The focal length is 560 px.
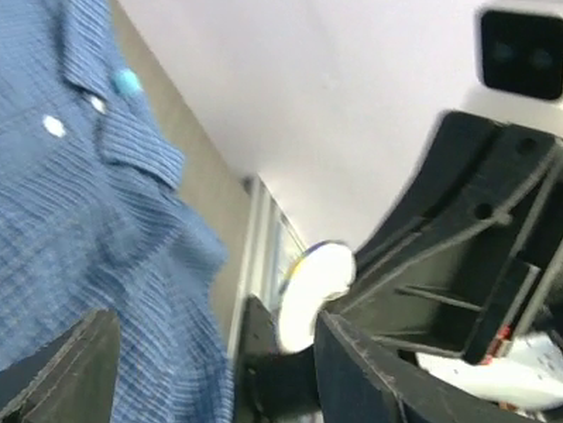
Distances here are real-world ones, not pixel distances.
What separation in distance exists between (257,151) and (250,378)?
31.7 cm

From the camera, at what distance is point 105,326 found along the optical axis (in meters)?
0.126

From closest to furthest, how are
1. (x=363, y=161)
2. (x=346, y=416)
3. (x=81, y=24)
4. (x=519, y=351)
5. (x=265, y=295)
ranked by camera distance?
(x=346, y=416)
(x=81, y=24)
(x=519, y=351)
(x=265, y=295)
(x=363, y=161)

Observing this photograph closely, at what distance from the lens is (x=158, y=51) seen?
615 mm

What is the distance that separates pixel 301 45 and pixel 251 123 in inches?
4.34

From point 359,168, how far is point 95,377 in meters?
0.626

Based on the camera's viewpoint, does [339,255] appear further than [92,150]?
No

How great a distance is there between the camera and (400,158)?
2.333 feet

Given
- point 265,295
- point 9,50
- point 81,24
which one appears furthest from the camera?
point 265,295

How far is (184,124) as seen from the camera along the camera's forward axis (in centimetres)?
58.1

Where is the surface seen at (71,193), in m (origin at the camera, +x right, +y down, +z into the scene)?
(-0.128, -0.011, 0.329)

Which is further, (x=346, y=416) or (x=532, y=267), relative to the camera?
(x=532, y=267)

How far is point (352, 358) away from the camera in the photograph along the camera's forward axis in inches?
4.24

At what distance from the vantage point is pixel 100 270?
339mm

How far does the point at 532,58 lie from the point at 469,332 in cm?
11.9

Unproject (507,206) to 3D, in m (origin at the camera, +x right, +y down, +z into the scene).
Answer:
(0.088, -0.002, 0.226)

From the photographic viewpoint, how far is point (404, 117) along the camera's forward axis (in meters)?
0.673

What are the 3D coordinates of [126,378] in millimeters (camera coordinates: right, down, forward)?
(-94, 101, 323)

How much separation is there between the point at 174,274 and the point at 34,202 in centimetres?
14.5

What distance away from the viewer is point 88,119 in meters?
0.411

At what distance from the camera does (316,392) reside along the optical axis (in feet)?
1.486

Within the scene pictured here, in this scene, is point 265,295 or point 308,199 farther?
point 308,199

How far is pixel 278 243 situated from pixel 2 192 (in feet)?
1.432
